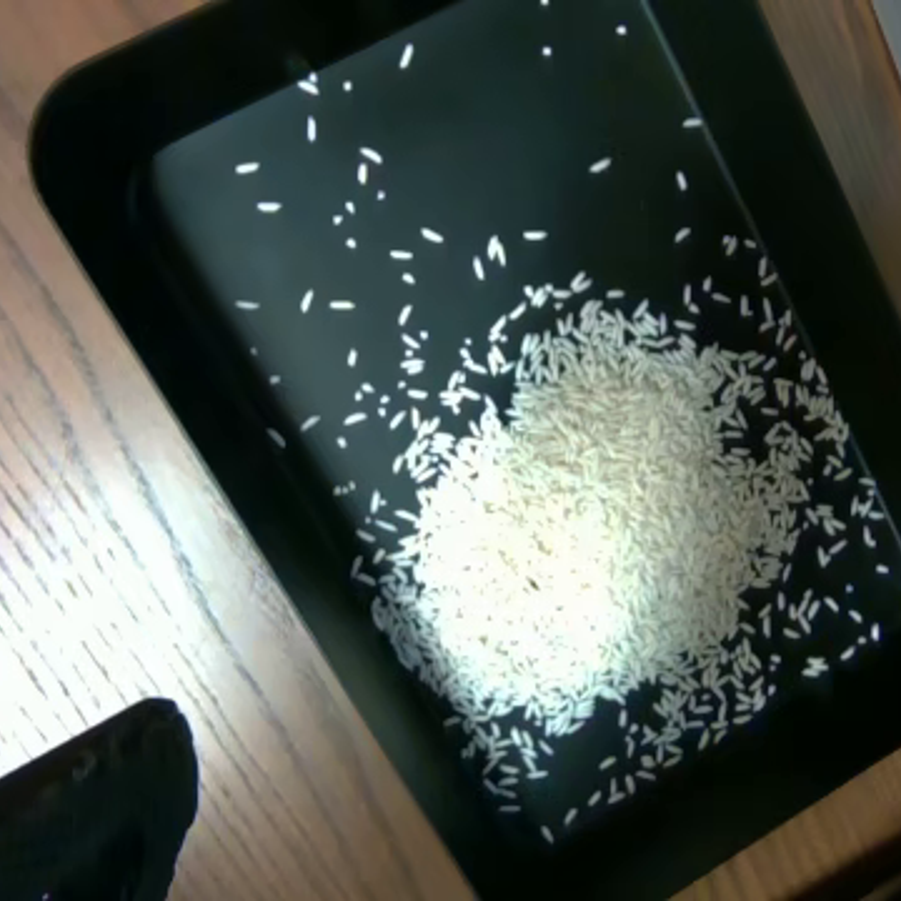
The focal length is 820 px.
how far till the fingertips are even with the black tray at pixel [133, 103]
The black tray at pixel [133, 103] is 15.4 centimeters ahead.
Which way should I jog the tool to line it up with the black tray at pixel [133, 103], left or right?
Left for the black tray at pixel [133, 103].
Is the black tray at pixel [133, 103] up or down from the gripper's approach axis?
In the gripper's own frame, the vertical direction toward the black tray at pixel [133, 103] is up.
